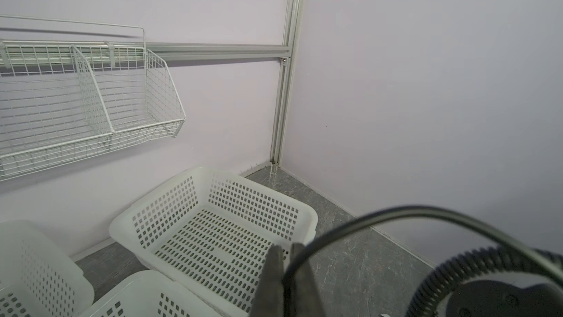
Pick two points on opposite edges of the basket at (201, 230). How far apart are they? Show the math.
True span ≈ 26.0 cm
Opposite edges: (178, 281), (247, 179)
Apparent span = √((247 - 178)² + (281 - 179)²) = 123 px
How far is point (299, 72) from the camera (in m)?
0.777
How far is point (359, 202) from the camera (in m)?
0.731
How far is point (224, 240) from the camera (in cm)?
54.4
